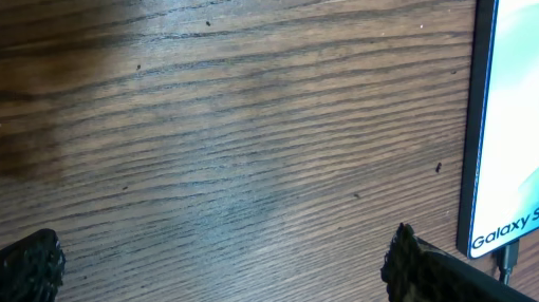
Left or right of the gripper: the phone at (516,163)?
Easy: right.
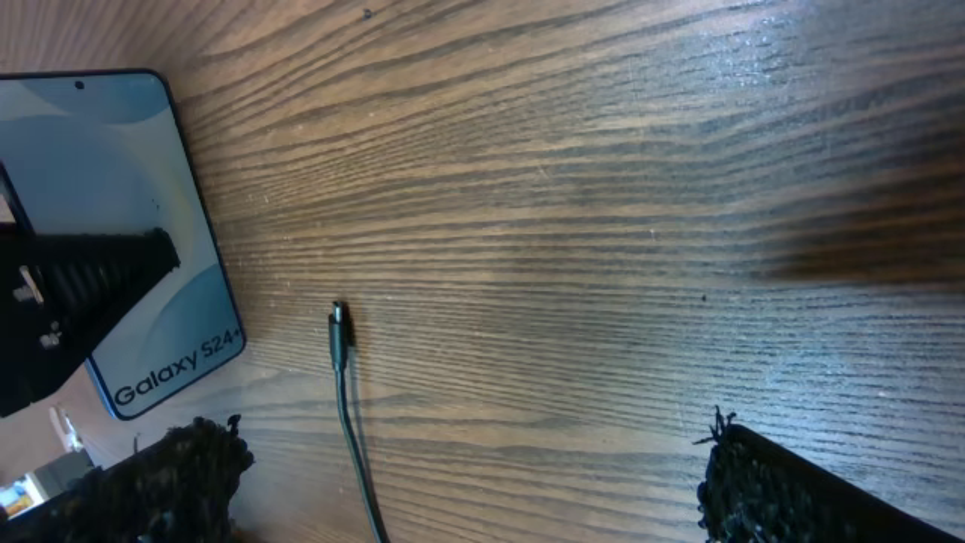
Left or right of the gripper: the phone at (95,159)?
Easy: left.
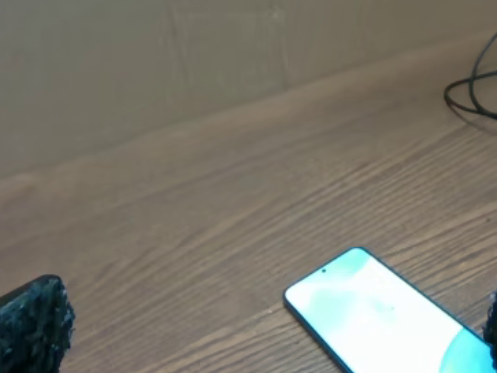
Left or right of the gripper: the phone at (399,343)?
Easy: right.
